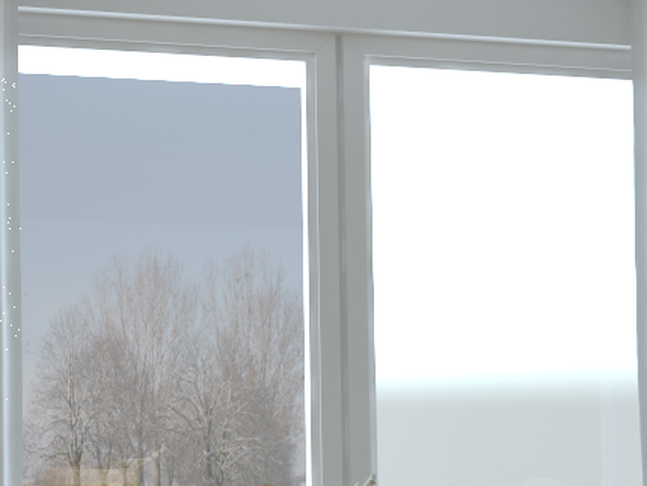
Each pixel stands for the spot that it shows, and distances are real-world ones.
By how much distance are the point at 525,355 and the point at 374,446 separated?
0.58 meters

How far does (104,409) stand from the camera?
3.85 m

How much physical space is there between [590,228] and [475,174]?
43 centimetres

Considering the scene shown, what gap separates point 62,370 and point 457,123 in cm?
148

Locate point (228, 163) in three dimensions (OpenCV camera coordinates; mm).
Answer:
(-290, -240, 4057)

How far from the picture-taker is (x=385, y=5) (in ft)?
13.7

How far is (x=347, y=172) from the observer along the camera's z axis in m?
4.13

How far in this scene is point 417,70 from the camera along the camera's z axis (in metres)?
4.28

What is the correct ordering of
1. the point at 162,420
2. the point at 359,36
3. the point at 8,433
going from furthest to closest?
the point at 359,36 → the point at 162,420 → the point at 8,433

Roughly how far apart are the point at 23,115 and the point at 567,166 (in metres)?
1.75

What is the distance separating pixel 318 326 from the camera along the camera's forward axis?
4047 mm

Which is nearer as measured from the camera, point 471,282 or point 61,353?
point 61,353

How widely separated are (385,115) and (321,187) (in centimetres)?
33

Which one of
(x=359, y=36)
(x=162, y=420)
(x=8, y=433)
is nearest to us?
(x=8, y=433)

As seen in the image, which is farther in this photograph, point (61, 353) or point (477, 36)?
point (477, 36)

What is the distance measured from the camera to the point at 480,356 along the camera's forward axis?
4.21 meters

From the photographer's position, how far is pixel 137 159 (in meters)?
3.97

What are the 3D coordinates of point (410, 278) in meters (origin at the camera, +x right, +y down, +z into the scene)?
(0.27, 0.11, 4.18)

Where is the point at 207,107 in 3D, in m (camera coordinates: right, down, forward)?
(-0.35, -0.41, 4.06)

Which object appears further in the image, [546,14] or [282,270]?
[546,14]

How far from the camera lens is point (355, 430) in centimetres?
403

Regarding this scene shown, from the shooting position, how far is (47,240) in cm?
387

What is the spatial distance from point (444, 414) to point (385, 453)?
228 millimetres
